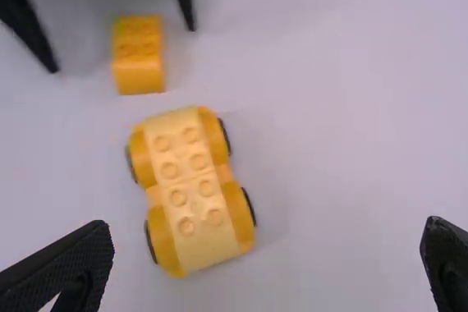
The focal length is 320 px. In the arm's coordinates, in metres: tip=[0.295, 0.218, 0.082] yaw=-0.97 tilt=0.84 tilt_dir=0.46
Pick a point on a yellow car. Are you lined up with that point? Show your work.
Yellow car: pixel (199, 225)
Going straight down, the gripper lands at: (242, 241)
Gap right in the picture: about -0.022 m
Gap up in the picture: about 0.008 m
Picture right, in the arm's axes = (cos(yaw), sin(yaw)) = (cos(-0.97), sin(-0.97)) = (0.565, -0.825)
Picture up, in the arm's axes = (-sin(yaw), cos(yaw)) = (0.825, 0.565)
Move = gap right * picture right + gap up * picture up = -0.022 * (0.565, -0.825) + 0.008 * (0.825, 0.565) = (-0.006, 0.023) m
Goal = tip + move = (0.295, 0.218) + (-0.006, 0.023) = (0.289, 0.241) m
Distance to move = sqrt((-0.006)^2 + 0.023^2) = 0.024 m
Lined up (within 0.02 m)? 0.024 >= 0.02, so no
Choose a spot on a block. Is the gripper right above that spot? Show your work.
Block: pixel (137, 65)
Going straight down, the gripper lands at: (242, 241)
Gap right in the picture: about -0.071 m
Gap up in the picture: about 0.109 m
Picture right, in the arm's axes = (cos(yaw), sin(yaw)) = (cos(-0.97), sin(-0.97)) = (0.565, -0.825)
Picture up, in the arm's axes = (-sin(yaw), cos(yaw)) = (0.825, 0.565)
Move = gap right * picture right + gap up * picture up = -0.071 * (0.565, -0.825) + 0.109 * (0.825, 0.565) = (0.050, 0.120) m
Goal = tip + move = (0.295, 0.218) + (0.050, 0.120) = (0.345, 0.338) m
Distance to move = sqrt(0.050^2 + 0.120^2) = 0.130 m
Lined up (within 0.02 m)? 0.130 >= 0.02, so no
